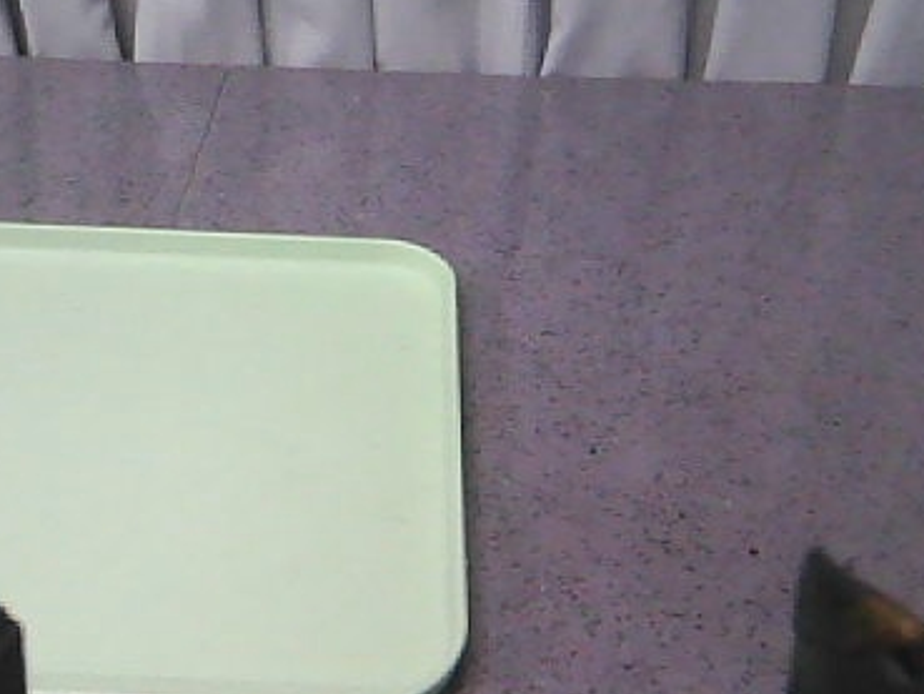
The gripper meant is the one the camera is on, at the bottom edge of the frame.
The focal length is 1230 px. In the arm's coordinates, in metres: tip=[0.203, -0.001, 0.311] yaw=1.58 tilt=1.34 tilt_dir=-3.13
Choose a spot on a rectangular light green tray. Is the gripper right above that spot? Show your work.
Rectangular light green tray: pixel (171, 447)
Where the gripper would land: below the picture
Error right in the picture ≈ -0.081 m
Error up in the picture ≈ 0.277 m
Picture right, in the arm's axes = (cos(yaw), sin(yaw)) = (cos(1.58), sin(1.58)) = (-0.009, 1.000)
Picture up, in the arm's axes = (-sin(yaw), cos(yaw)) = (-1.000, -0.009)
Move = error right × picture right + error up × picture up = -0.081 × (-0.009, 1.000) + 0.277 × (-1.000, -0.009) = (-0.276, -0.083) m
Goal = tip + move = (0.203, -0.001) + (-0.276, -0.083) = (-0.073, -0.084) m
Distance to move = √((-0.276)² + (-0.083)²) = 0.288 m
Lined up (within 0.02 m)? 0.288 ≥ 0.02, so no
